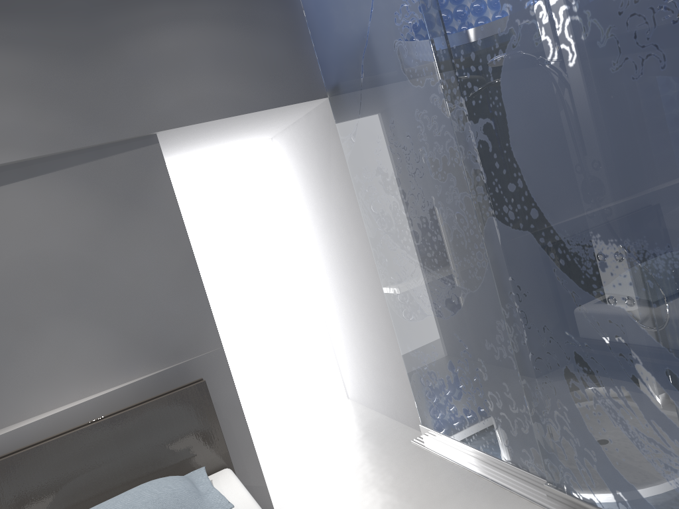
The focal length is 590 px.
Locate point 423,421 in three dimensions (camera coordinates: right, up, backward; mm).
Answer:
(477, -953, -3346)

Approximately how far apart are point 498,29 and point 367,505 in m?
2.18

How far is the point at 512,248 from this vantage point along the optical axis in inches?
86.5

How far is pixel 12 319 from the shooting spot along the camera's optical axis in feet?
8.48

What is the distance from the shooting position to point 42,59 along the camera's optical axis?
103 inches

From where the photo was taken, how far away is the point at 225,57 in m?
2.99

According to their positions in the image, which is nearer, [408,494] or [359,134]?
[408,494]

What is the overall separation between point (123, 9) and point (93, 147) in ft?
2.21

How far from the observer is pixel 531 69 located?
1.87 meters

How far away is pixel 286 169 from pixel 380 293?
1.26m

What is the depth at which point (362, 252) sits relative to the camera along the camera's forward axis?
136 inches

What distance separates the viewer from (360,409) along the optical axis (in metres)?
4.12

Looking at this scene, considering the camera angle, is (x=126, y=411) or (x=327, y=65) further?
(x=327, y=65)

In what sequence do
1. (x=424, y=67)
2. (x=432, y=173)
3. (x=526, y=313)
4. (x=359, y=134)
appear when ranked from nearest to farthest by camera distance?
(x=526, y=313) < (x=424, y=67) < (x=432, y=173) < (x=359, y=134)

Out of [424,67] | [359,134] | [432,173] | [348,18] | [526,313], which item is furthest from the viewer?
[359,134]

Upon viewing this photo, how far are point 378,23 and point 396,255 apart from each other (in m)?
1.13

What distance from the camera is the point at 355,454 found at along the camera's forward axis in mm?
3423

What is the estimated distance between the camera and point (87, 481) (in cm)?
248

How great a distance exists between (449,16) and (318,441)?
269cm

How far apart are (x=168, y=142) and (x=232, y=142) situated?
2.32ft

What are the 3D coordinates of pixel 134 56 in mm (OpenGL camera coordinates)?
(-973, 945, -2798)

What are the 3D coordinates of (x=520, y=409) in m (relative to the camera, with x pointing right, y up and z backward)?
(0.77, -0.66, -2.49)

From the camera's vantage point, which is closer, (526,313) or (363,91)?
(526,313)
